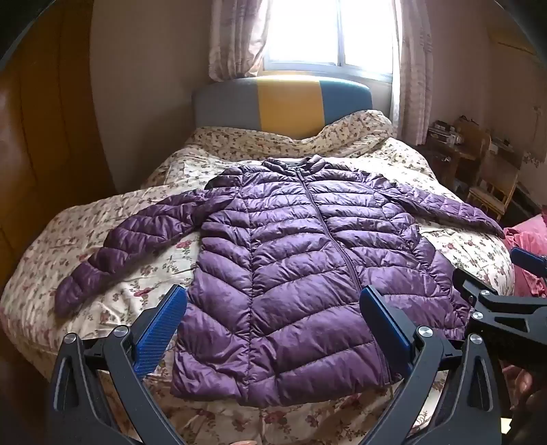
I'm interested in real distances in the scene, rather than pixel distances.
What is the direct line distance between the spot at (x=155, y=266) and the spot at (x=406, y=327)? No need to be exact.
=> ~15 inches
What is the direct line distance between the spot at (x=429, y=134) and the spot at (x=139, y=99)? No need to be exact.
=> ~91 inches
What is the direct line distance between the spot at (x=423, y=322) and the spot at (x=117, y=113)? No need to be exact.
=> ~76 inches
